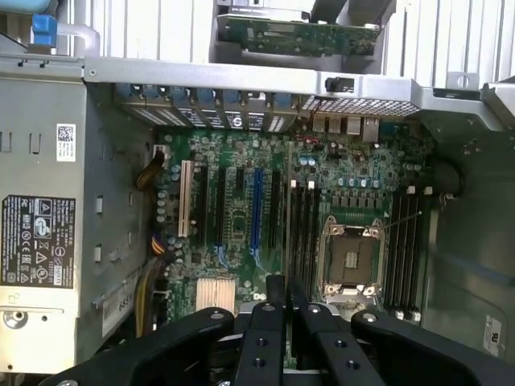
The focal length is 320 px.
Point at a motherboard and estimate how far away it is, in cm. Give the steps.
Location: (278, 207)
Endpoints: (154, 220), (425, 216)
Size in the image = √((425 − 154)² + (220 − 216)²) = 271 px
True size ≈ 31.7 cm
Distance = focal length × true size ÷ size in the image = 320 × 31.7 ÷ 271 = 37.4 cm
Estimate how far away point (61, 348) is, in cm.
22.5
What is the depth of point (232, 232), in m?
0.368
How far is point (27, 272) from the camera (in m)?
0.220
